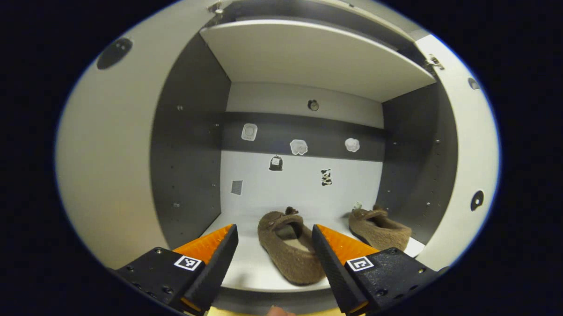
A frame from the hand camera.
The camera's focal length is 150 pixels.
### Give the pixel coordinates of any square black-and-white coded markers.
(187, 262)

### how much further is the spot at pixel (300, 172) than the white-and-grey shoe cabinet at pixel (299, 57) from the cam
about 14.5 cm

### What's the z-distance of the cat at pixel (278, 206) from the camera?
no cat in this image

